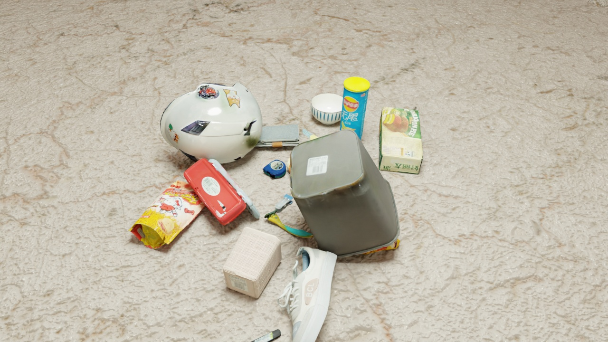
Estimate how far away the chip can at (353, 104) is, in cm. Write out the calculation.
Edge pixels: (358, 76), (349, 130)
Actual size parallel to the image plane ≈ 15.3 cm
Apparent size = √((358 - 349)² + (130 - 76)²) = 55 px
Focal length ≈ 440 px
Distance = focal length · actual size / apparent size = 440 · 15.3 / 55 = 122.4 cm
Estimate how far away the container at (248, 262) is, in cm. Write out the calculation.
Edge pixels: (267, 233), (237, 291)
Actual size parallel to the image plane ≈ 14.0 cm
Apparent size = √((267 - 237)² + (291 - 233)²) = 65 px
Distance = focal length · actual size / apparent size = 440 · 14.0 / 65 = 94.8 cm
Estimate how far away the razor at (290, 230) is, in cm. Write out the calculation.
Edge pixels: (267, 214), (307, 238)
Actual size parallel to the image plane ≈ 11.1 cm
Apparent size = √((307 - 267)² + (238 - 214)²) = 47 px
Distance = focal length · actual size / apparent size = 440 · 11.1 / 47 = 103.9 cm
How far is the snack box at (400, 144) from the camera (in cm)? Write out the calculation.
Edge pixels: (401, 108), (400, 172)
Actual size parallel to the image plane ≈ 18.8 cm
Apparent size = √((401 - 400)² + (172 - 108)²) = 64 px
Distance = focal length · actual size / apparent size = 440 · 18.8 / 64 = 129.2 cm
